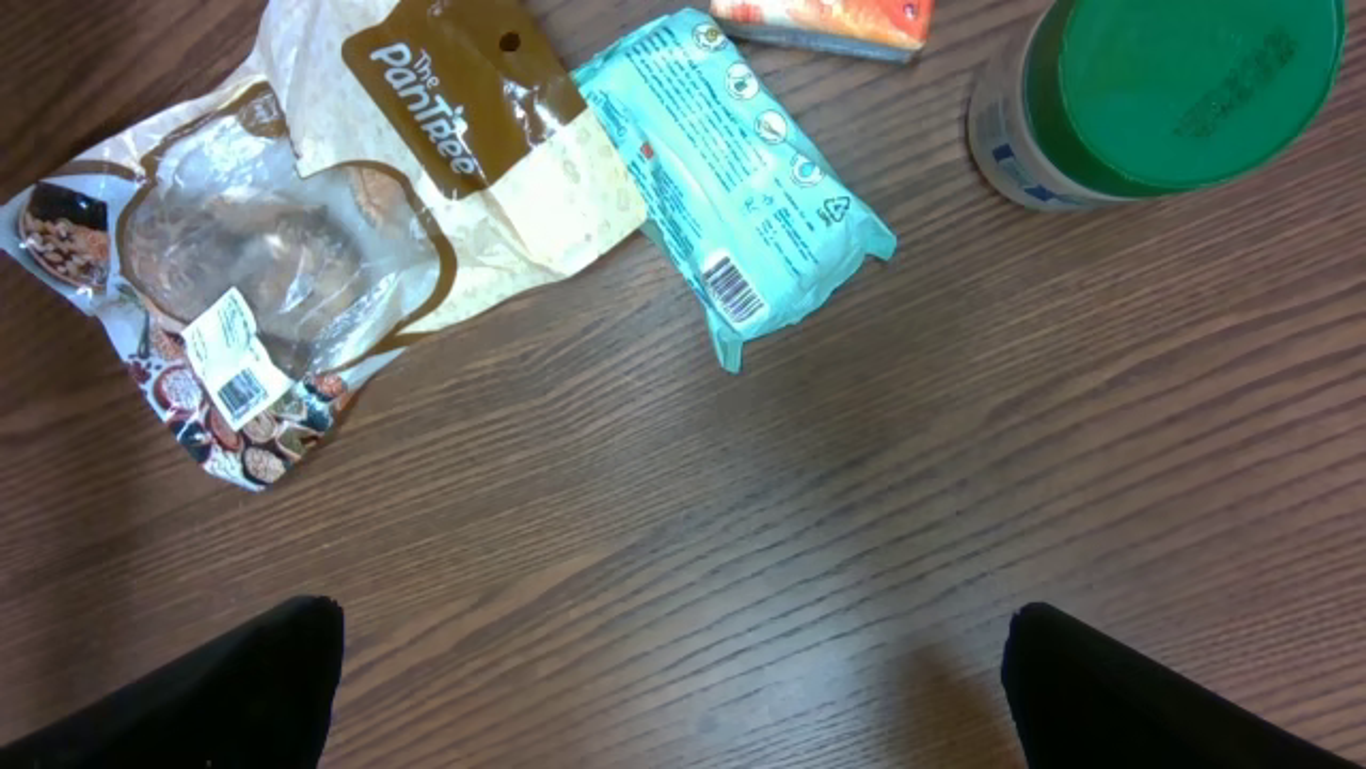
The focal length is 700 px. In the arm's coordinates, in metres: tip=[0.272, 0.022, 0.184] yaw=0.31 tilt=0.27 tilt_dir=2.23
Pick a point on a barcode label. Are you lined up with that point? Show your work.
Barcode label: at (733, 291)
Where the gripper would land: (725, 384)
Error right in the image ≈ 0.003 m
Error up in the image ≈ 0.039 m
Image right, in the arm's axes = (cos(yaw), sin(yaw)) = (cos(0.31), sin(0.31)) = (0.952, 0.305)
Image up, in the arm's axes = (-sin(yaw), cos(yaw)) = (-0.305, 0.952)
Move = error right × image right + error up × image up = 0.003 × (0.952, 0.305) + 0.039 × (-0.305, 0.952) = (-0.009, 0.038) m
Target = tip + move = (0.272, 0.022) + (-0.009, 0.038) = (0.263, 0.060) m
Distance to move = √((-0.009)² + 0.038²) = 0.039 m
Lined up (within 0.02 m)? 0.039 ≥ 0.02, so no
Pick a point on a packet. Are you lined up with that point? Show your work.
Packet: at (765, 233)
Where the gripper would land: (725, 384)
Error right in the image ≈ 0.015 m
Error up in the image ≈ 0.060 m
Image right, in the arm's axes = (cos(yaw), sin(yaw)) = (cos(0.31), sin(0.31)) = (0.952, 0.305)
Image up, in the arm's axes = (-sin(yaw), cos(yaw)) = (-0.305, 0.952)
Move = error right × image right + error up × image up = 0.015 × (0.952, 0.305) + 0.060 × (-0.305, 0.952) = (-0.004, 0.062) m
Target = tip + move = (0.272, 0.022) + (-0.004, 0.062) = (0.268, 0.084) m
Distance to move = √((-0.004)² + 0.062²) = 0.062 m
Lined up (within 0.02 m)? 0.062 ≥ 0.02, so no
